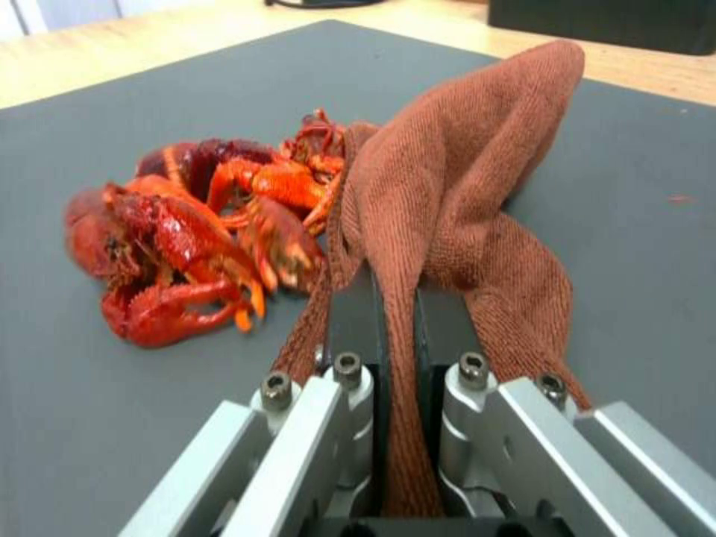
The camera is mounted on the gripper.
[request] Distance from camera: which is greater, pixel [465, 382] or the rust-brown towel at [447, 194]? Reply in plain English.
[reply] It's the rust-brown towel at [447, 194].
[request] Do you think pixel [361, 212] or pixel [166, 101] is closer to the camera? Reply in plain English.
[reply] Pixel [361, 212] is closer.
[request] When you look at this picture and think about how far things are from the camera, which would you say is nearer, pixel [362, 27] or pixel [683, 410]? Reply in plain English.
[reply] Pixel [683, 410] is nearer the lens.
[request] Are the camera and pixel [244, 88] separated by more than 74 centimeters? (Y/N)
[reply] N
